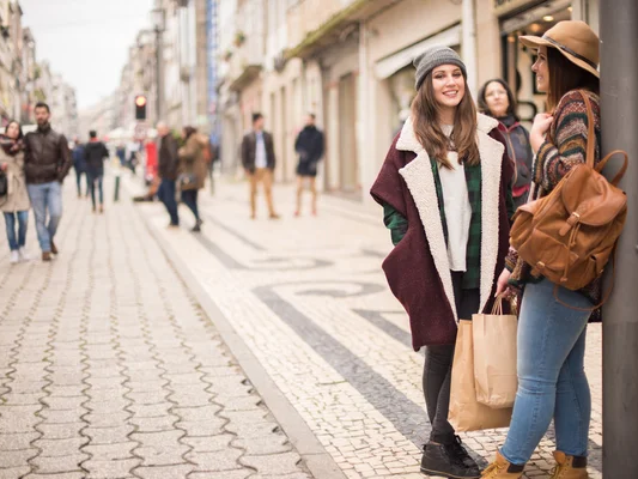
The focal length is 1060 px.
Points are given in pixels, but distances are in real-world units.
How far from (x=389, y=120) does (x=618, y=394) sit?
2024 centimetres

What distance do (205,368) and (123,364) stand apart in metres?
0.53

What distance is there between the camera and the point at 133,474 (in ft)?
14.3

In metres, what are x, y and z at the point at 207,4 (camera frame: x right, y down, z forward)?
(-6.99, -14.76, 66.45)

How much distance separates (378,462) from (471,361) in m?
0.79

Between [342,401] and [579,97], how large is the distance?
2498 millimetres

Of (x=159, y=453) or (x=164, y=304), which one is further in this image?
(x=164, y=304)

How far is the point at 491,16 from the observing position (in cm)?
1540

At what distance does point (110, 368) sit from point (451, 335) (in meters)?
3.03

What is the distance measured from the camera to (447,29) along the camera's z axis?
58.6ft

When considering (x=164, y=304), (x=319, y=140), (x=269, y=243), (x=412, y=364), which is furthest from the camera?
(x=319, y=140)

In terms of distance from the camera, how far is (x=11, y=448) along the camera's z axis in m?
4.76

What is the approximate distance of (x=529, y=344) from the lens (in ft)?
12.3

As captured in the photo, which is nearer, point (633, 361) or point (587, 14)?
point (633, 361)

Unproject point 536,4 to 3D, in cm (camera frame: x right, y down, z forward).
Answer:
(283, -305, 1369)

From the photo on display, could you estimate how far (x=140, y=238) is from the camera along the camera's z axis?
16437mm

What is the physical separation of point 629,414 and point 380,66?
64.8ft

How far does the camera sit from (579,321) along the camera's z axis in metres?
3.73

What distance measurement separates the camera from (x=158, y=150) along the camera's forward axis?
60.1ft

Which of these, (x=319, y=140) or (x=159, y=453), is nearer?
(x=159, y=453)

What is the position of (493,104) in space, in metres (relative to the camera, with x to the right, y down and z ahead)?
(1.25, -0.97, 7.58)

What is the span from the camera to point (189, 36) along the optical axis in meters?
77.4

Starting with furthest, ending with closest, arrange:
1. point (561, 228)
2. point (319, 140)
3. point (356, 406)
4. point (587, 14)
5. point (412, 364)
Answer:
point (319, 140), point (587, 14), point (412, 364), point (356, 406), point (561, 228)
